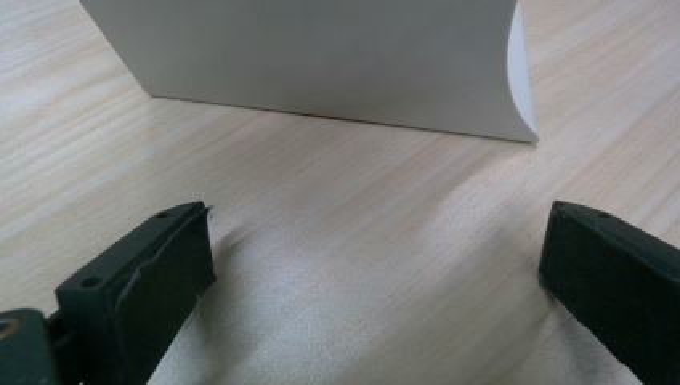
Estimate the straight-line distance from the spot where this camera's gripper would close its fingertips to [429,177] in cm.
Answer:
2.3

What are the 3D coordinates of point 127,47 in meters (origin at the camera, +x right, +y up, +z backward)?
(-0.062, 0.042, -0.100)

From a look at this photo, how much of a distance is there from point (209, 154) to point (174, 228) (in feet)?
0.177

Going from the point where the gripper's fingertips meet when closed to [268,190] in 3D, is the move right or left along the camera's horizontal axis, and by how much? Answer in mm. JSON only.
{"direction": "left", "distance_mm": 33}

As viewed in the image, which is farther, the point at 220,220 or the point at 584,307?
the point at 220,220

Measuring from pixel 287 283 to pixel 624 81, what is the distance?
0.148 m

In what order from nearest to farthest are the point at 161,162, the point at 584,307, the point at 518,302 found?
1. the point at 584,307
2. the point at 518,302
3. the point at 161,162

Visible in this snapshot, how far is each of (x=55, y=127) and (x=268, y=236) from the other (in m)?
0.090

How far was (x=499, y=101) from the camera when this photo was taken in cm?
10.5

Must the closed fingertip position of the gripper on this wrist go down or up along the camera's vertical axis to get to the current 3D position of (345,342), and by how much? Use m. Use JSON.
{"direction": "down", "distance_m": 0.032}

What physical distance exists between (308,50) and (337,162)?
0.036 meters

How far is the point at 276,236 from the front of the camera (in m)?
0.105

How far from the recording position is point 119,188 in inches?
4.44

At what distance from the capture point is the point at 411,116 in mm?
117

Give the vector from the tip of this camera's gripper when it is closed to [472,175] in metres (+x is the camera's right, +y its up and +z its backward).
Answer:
(0.034, 0.013, -0.002)

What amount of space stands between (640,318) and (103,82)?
0.175 m

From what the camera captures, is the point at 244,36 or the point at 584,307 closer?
the point at 584,307

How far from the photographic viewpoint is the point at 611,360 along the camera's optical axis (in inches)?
3.19

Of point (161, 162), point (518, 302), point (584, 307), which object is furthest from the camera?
point (161, 162)

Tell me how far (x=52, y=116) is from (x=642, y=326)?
180 mm

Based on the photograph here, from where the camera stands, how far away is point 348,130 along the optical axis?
0.404 feet

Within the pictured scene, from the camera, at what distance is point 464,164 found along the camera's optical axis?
0.384 feet

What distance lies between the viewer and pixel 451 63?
9.5 cm

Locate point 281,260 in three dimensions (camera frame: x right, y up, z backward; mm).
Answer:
(-17, -20, -102)

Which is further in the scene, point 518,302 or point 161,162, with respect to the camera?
point 161,162

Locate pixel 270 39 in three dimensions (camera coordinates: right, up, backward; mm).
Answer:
(-20, 43, -98)

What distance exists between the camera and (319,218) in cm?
10.8
